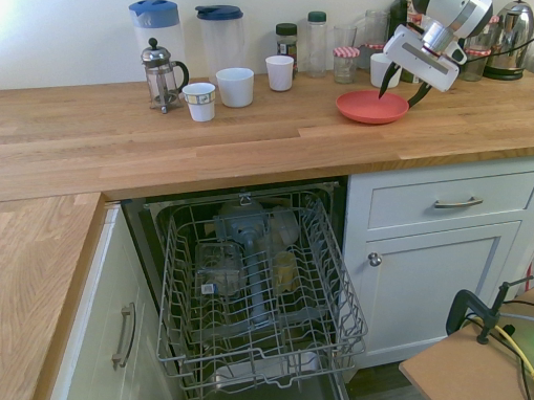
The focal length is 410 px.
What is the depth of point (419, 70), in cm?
104.7
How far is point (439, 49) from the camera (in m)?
0.993
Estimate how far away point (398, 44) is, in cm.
101.5
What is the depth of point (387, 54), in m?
1.031
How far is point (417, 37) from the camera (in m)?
1.005
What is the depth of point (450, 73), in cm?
104.7
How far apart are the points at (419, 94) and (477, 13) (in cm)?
25.7
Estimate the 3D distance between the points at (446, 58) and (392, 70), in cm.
13.1
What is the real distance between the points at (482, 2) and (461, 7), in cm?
4.3
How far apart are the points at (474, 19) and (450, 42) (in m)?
0.118
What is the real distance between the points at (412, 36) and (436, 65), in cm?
9.9
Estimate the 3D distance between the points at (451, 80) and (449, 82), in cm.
0.7
